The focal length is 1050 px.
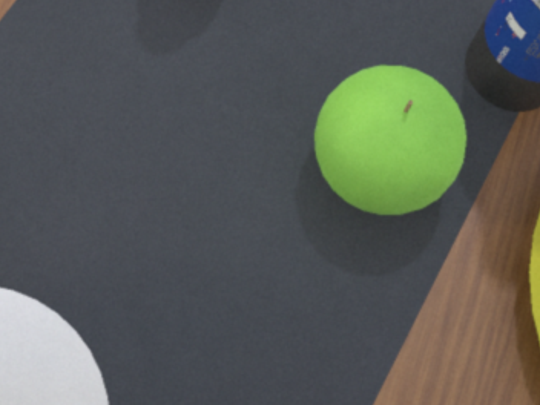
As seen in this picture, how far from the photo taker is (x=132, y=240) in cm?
57.7

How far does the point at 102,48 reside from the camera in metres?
0.61

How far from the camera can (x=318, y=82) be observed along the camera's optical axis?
0.62 m

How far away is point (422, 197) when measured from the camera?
55.3 cm

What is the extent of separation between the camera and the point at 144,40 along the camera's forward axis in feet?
2.04

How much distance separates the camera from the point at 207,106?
24.02 inches

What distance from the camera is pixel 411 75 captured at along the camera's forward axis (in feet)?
1.82

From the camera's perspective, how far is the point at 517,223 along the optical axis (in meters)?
0.61

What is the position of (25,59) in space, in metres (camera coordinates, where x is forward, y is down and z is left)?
(0.607, -0.084, 0.143)

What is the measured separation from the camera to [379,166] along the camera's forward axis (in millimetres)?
539
